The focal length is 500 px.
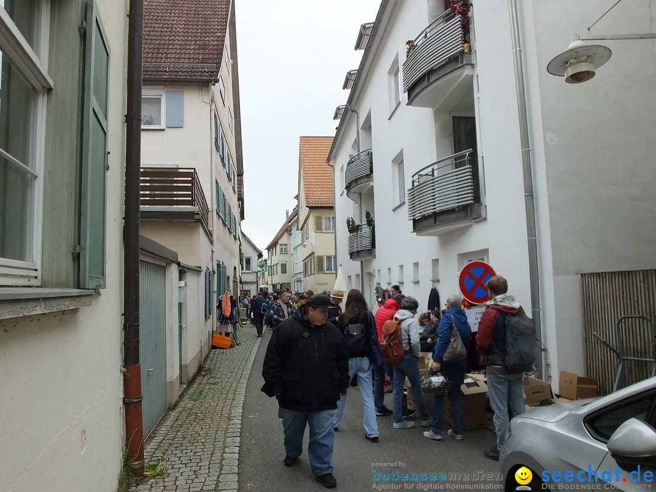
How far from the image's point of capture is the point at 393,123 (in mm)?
15242

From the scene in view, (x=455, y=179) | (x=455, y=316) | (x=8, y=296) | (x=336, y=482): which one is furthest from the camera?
(x=455, y=179)

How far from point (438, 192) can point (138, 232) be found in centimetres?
677

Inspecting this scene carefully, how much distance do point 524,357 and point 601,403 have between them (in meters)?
2.15

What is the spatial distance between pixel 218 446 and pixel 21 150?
4.17m

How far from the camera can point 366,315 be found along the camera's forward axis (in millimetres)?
6223

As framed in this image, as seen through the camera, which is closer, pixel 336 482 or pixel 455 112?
pixel 336 482

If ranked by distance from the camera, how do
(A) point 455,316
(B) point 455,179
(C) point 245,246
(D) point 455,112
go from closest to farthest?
(A) point 455,316 → (B) point 455,179 → (D) point 455,112 → (C) point 245,246

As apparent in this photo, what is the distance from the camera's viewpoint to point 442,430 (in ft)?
20.5

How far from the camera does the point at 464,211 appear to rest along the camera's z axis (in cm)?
946

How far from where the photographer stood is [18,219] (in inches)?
104

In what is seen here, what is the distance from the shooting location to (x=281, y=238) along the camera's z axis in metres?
67.8

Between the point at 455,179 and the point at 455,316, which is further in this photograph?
the point at 455,179

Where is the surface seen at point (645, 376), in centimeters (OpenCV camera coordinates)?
(398, 164, 629)

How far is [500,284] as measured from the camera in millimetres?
5277

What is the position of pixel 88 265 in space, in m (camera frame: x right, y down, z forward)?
(-1.56, 0.12, 3.27)

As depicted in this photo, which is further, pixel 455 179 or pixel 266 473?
pixel 455 179

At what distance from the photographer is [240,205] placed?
146ft

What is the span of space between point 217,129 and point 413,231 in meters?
9.47

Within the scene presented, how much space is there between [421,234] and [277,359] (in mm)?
7306

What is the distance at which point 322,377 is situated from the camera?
467cm

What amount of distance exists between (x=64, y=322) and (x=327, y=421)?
259cm

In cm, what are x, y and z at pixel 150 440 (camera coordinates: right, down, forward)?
(-210, 230, 593)
